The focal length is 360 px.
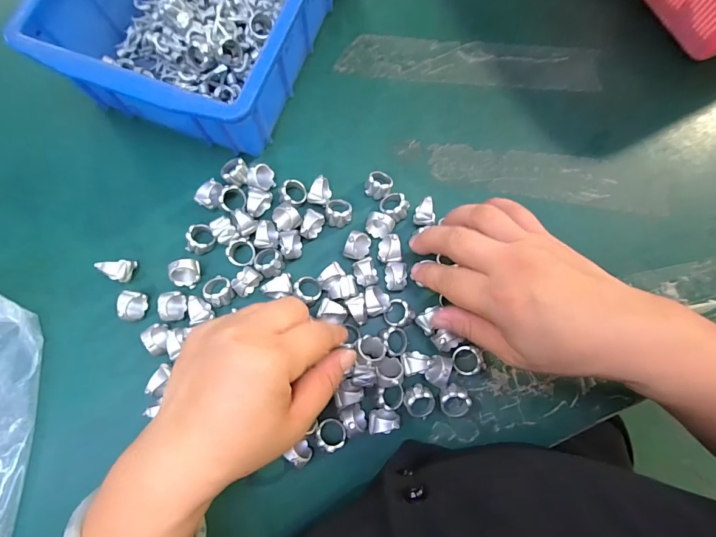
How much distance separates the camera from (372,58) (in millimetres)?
325

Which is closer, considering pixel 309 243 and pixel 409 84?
pixel 309 243

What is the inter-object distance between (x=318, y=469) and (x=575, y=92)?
0.372m

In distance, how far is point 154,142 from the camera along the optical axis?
30.6cm

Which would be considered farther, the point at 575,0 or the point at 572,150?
the point at 575,0

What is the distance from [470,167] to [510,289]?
146 millimetres

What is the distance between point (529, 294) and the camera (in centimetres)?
19.5

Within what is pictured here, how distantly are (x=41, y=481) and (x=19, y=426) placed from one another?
4.3 cm

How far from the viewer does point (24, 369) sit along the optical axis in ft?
0.858

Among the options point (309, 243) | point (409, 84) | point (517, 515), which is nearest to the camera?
point (517, 515)

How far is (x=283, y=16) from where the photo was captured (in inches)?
9.77

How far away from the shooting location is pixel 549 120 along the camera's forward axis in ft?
1.021

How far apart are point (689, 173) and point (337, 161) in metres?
0.291

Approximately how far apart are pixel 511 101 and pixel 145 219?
1.058ft

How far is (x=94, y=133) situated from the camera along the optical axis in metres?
0.311

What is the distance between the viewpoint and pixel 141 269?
0.943 ft

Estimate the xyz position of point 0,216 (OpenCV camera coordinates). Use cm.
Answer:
(-29.3, -4.3, 29.9)

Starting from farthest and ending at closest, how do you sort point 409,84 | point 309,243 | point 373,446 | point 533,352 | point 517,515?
point 409,84
point 309,243
point 373,446
point 533,352
point 517,515

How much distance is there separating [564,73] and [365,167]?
0.647 feet

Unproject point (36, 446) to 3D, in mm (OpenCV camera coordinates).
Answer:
(-228, 127, 259)

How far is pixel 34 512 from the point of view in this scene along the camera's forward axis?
256 millimetres

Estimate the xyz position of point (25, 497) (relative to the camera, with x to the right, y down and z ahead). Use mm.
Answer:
(-230, 159, 253)
